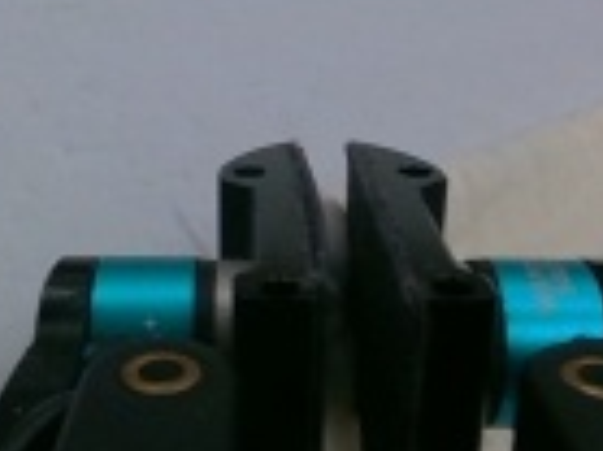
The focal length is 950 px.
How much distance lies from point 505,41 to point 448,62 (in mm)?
14

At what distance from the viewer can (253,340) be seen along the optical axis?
81mm

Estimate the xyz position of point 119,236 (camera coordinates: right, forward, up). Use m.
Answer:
(-0.028, 0.144, -0.002)

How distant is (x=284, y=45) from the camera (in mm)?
172

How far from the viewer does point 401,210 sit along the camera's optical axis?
0.09 metres

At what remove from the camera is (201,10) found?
0.569 feet

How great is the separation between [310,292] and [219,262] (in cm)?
1.1

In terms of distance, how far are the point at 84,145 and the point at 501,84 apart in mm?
77

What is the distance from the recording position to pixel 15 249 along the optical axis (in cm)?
13.9

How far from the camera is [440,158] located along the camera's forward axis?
0.16 metres

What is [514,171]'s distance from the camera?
0.17 m

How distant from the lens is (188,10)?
173mm

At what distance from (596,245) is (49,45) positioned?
0.325 ft

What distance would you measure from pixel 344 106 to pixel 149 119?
1.36 inches

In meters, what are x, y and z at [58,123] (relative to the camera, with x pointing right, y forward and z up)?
(-0.040, 0.153, 0.017)

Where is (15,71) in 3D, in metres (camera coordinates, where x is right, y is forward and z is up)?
(-0.049, 0.158, 0.027)

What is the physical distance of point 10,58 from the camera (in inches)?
6.27
